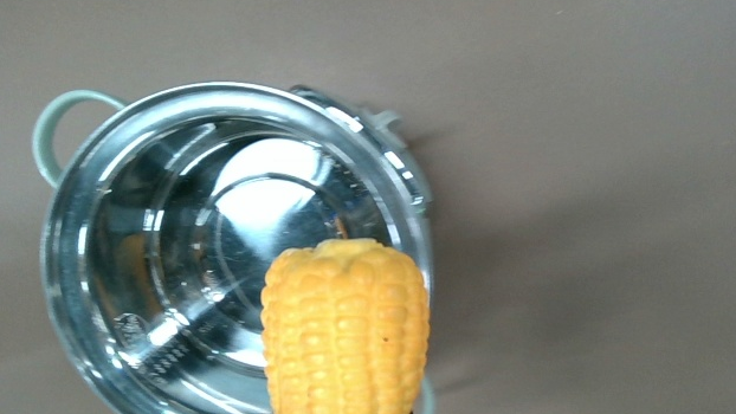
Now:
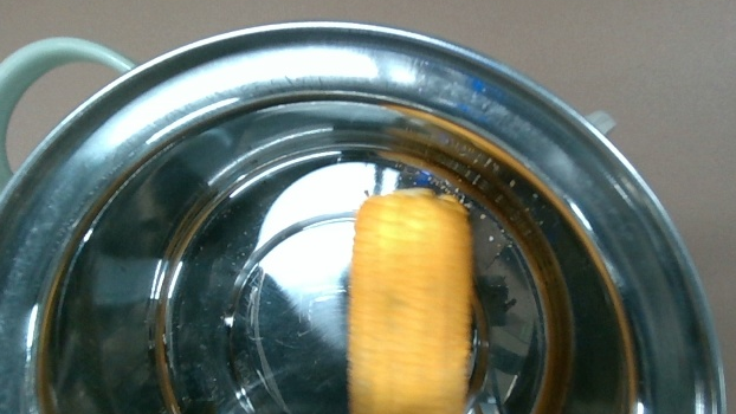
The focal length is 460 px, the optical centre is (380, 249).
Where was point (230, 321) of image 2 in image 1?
[197, 246]
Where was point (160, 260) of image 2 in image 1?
[147, 210]
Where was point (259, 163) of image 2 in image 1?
[200, 148]
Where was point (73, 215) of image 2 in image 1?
[96, 187]
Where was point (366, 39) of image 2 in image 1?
[238, 89]
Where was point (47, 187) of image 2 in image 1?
[82, 173]
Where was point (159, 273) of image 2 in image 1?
[147, 219]
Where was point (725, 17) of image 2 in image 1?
[514, 24]
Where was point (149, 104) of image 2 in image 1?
[131, 126]
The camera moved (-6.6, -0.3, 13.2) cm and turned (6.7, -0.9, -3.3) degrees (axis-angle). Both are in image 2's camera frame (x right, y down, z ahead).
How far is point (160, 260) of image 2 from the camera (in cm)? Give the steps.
Match in image 1: (147, 210)
Lens distortion: small
With the camera's turn undone = (147, 210) rotated by (-6.7, 0.9, 3.3) degrees = (158, 251)
Shift in y = 251 - 260 = -9 px, too small to triangulate
Estimated depth ≈ 19.6 cm
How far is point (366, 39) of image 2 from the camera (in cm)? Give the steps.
Match in image 1: (238, 89)
Lens distortion: small
With the camera's turn undone = (238, 89) rotated by (-6.7, 0.9, 3.3) degrees = (258, 140)
Shift in x = 258 - 366 = -108 px
Pixels from centre = 258 - 380 = -122 px
Depth = (focal length * move right - pixels from centre * move ahead) / shift = (460 * (-6.6) - (-122) * 13.2) / (-108) = (-3036 - (-1610.4)) / (-108) = -1425.6 / (-108) = 13.2 cm
